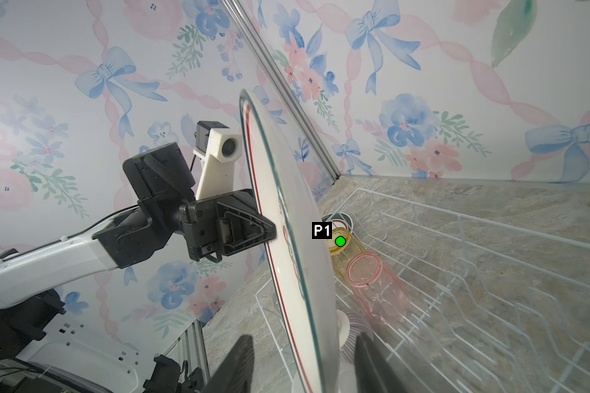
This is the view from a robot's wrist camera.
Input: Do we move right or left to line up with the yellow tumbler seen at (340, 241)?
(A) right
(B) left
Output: A
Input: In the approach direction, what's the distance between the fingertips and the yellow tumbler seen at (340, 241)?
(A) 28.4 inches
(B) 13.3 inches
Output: B
